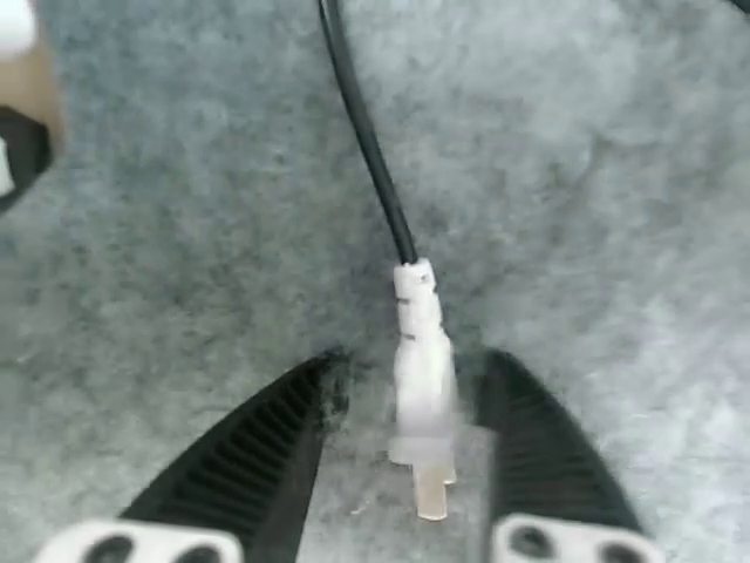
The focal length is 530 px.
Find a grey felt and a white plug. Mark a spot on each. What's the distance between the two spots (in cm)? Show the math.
Grey felt: pixel (202, 245), depth ≈ 10.7 cm
White plug: pixel (423, 370), depth ≈ 11.1 cm
Gap across the image ≈ 5.2 cm
Depth gap = 11.1 - 10.7 = 0.4 cm
Distance = √(gap across the image² + depth gap²) = √(5.2² + 0.4²) = 5.2 cm
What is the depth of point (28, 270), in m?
0.11
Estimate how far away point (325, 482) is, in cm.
12.8
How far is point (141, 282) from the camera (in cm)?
10.9
